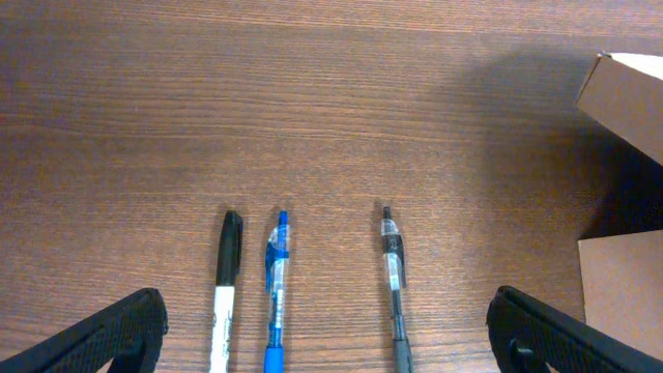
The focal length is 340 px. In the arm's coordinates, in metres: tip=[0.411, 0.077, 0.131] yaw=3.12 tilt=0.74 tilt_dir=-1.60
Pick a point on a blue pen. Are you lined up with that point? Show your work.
Blue pen: pixel (277, 254)
Where the gripper would land, going straight down: (327, 294)
Error right in the image ≈ -0.034 m
Error up in the image ≈ 0.025 m
Image right, in the arm's axes = (cos(yaw), sin(yaw)) = (cos(3.12), sin(3.12)) = (-1.000, 0.022)
Image up, in the arm's axes = (-sin(yaw), cos(yaw)) = (-0.022, -1.000)
Move = error right * image right + error up * image up = -0.034 * (-1.000, 0.022) + 0.025 * (-0.022, -1.000) = (0.033, -0.026) m
Target = tip + move = (0.411, 0.077) + (0.033, -0.026) = (0.444, 0.051) m
Distance to move = sqrt(0.033^2 + (-0.026)^2) = 0.042 m
Lined up (within 0.02 m)? 0.042 >= 0.02, so no
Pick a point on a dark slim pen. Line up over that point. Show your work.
Dark slim pen: pixel (392, 241)
Where the gripper would land, going straight down: (327, 294)
Error right in the image ≈ 0.044 m
Error up in the image ≈ 0.035 m
Image right, in the arm's axes = (cos(yaw), sin(yaw)) = (cos(3.12), sin(3.12)) = (-1.000, 0.022)
Image up, in the arm's axes = (-sin(yaw), cos(yaw)) = (-0.022, -1.000)
Move = error right * image right + error up * image up = 0.044 * (-1.000, 0.022) + 0.035 * (-0.022, -1.000) = (-0.045, -0.034) m
Target = tip + move = (0.411, 0.077) + (-0.045, -0.034) = (0.366, 0.043) m
Distance to move = sqrt((-0.045)^2 + (-0.034)^2) = 0.056 m
Lined up before moving (within 0.02 m)? 0.056 >= 0.02, so no
